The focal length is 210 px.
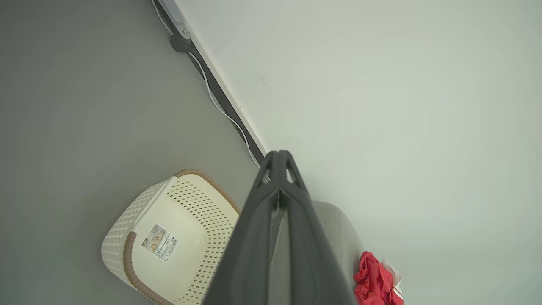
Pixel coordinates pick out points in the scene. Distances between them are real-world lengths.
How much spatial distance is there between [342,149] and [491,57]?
1.405 ft

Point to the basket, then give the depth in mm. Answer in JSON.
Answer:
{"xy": [178, 237], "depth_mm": 470}

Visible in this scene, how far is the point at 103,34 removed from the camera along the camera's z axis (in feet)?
1.36

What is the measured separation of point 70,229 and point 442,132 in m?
0.88

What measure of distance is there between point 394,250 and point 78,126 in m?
1.26

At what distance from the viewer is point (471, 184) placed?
652mm

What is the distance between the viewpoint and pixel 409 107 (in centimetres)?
56.6

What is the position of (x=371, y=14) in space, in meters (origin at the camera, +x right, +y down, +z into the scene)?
(0.230, -0.302, 0.459)

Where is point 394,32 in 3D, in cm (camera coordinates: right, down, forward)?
(28.8, -26.6, 46.9)

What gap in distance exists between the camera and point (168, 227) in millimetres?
454

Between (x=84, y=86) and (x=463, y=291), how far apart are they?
70.36 inches

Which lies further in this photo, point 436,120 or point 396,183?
point 396,183

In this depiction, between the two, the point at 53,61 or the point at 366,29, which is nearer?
the point at 53,61

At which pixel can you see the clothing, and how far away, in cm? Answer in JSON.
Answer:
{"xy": [376, 282], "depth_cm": 50.8}

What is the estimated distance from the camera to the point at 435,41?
457 millimetres

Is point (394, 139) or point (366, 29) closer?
point (366, 29)

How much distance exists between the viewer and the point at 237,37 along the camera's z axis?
1.842 ft

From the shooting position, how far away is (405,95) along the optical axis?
21.60 inches

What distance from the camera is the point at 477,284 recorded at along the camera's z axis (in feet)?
3.20
